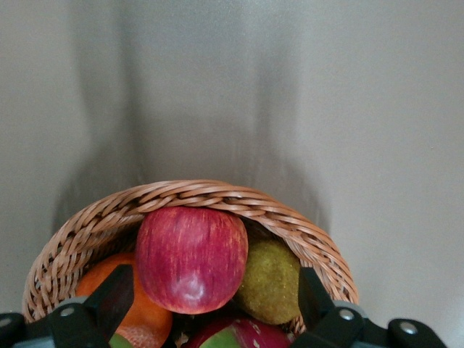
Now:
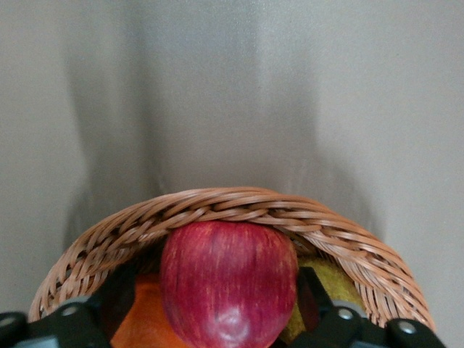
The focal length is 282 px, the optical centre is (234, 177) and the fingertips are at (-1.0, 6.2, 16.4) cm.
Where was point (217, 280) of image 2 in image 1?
[178, 252]
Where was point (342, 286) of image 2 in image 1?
[286, 261]
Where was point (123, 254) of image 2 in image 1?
[106, 234]
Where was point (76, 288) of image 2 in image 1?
[66, 263]
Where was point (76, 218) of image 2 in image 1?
[64, 205]
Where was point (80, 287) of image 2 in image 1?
[69, 262]
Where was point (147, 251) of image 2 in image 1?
[127, 233]
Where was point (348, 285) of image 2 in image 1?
[292, 260]
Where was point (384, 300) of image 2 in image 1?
[320, 272]
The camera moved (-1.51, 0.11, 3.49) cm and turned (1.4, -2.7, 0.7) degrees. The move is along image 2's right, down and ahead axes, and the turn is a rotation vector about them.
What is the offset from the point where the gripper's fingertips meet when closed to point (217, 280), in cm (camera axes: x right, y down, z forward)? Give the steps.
In image 1: (178, 252)
Lens distortion: small
With the camera's turn undone = (178, 252) rotated by (-1.4, 2.7, -0.7) degrees = (192, 259)
Shift in x = 192 - 217 = -25 px
Pixels from centre = 192 - 234 = -42 px
Depth = (focal length × move right - pixels from centre × move ahead) / shift = (282 × (-1.51) - (-42) × 3.49) / (-25) = (-425.82 - (-146.58)) / (-25) = -279.24 / (-25) = 11.2 cm
Right of the camera = (x - centre x) × depth / focal length = (217 - 234) × 11.2 / 282 = -0.7 cm
Down from the camera = (y - centre y) × depth / focal length = (280 - 177) × 11.2 / 282 = 4.1 cm
Offset = (right, down, depth) - fingertips = (-0.7, 4.1, 11.2) - (-1.0, 6.2, 16.4) = (0.3, -2.1, -5.2) cm
Is that point where the fingertips would close? no
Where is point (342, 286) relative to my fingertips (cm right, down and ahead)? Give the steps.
In image 1: (286, 261)
Lens distortion: small
With the camera's turn undone = (286, 261) rotated by (-1.4, 2.7, -0.7) degrees = (301, 269)
Shift in x = 301 - 342 = -41 px
Pixels from centre = 301 - 234 = 67 px
Depth = (focal length × move right - pixels from centre × move ahead) / shift = (282 × (-1.51) - 67 × 3.49) / (-41) = (-425.82 - 233.83) / (-41) = -659.65 / (-41) = 16.1 cm
Right of the camera = (x - centre x) × depth / focal length = (342 - 234) × 16.1 / 282 = 6.2 cm
Down from the camera = (y - centre y) × depth / focal length = (286 - 177) × 16.1 / 282 = 6.2 cm
Offset = (right, down, depth) - fingertips = (6.2, 6.2, 16.1) - (-1.0, 6.2, 16.4) = (7.2, 0.0, -0.3) cm
Is that point where the fingertips would close? no
